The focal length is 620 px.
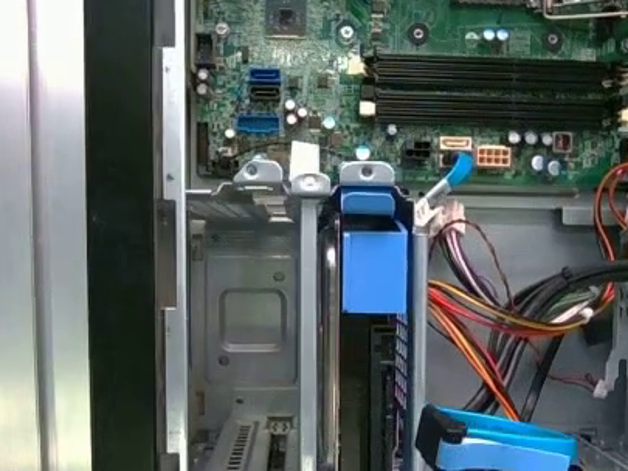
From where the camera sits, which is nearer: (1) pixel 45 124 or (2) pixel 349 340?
(2) pixel 349 340

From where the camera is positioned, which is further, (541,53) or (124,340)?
(541,53)

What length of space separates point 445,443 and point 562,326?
155 mm

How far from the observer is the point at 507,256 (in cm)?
34.9

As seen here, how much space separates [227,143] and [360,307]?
168 mm

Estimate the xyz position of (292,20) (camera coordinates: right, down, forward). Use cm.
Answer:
(-1.1, -11.3, 33.6)

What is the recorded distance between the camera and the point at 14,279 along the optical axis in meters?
0.35

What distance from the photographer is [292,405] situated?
1.134 ft

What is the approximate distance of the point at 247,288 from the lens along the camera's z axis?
34.8cm

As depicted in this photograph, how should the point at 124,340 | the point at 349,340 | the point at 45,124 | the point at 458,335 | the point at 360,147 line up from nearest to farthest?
the point at 124,340 → the point at 349,340 → the point at 458,335 → the point at 360,147 → the point at 45,124

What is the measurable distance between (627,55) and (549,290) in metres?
0.15

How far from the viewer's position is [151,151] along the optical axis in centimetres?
17.9

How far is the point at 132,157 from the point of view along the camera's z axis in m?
0.18

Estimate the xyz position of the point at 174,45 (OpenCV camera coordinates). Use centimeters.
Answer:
(-4.0, -5.5, 18.6)

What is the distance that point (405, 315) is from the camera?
20.3 cm

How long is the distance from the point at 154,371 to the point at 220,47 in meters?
0.21

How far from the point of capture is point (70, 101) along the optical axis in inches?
13.82

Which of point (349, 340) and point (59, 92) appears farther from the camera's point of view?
point (59, 92)

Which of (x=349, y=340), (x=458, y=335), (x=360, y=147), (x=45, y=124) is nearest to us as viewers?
(x=349, y=340)

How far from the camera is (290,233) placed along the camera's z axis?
1.142 feet

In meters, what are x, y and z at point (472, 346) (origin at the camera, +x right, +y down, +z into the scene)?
(0.074, 0.052, 0.282)

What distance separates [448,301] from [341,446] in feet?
0.36

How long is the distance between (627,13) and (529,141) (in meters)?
0.09
